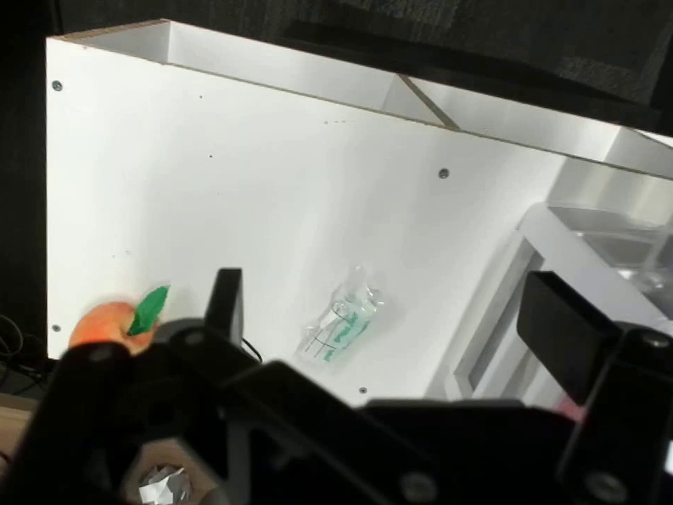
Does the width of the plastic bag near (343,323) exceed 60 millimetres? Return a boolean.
false

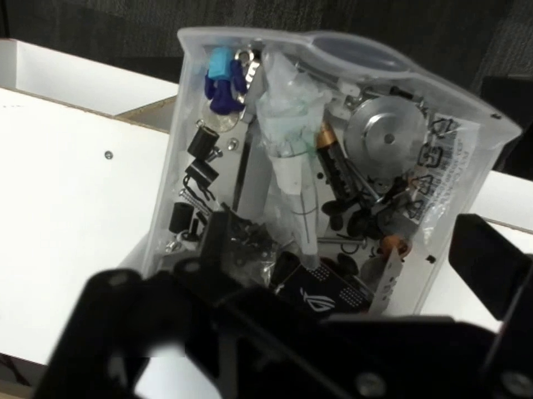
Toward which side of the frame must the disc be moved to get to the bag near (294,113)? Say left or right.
left

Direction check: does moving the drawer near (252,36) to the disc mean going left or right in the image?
right

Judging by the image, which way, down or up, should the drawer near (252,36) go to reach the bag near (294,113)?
down

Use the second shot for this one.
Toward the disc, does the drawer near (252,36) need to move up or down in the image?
down

